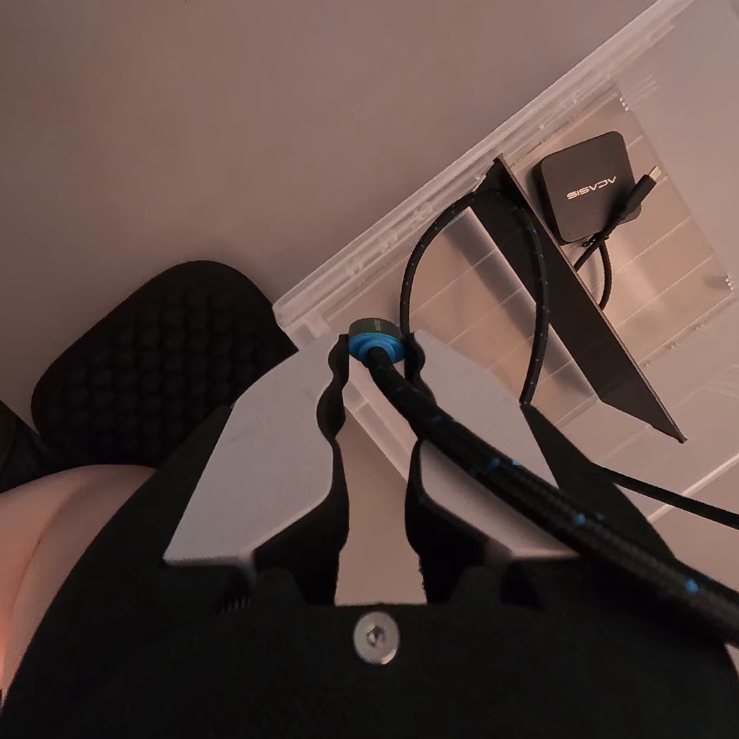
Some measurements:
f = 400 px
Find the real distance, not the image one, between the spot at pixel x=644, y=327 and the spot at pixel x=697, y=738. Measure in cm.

Approximately 31.6cm.

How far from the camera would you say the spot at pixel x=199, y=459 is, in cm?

8.3cm, roughly.

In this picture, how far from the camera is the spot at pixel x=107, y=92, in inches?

About 10.3in from the camera.

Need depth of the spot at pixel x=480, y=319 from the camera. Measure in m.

Estimated at 0.292m.

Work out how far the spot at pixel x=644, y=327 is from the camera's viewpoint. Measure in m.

It's 0.295m away.

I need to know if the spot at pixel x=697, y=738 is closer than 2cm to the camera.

nope

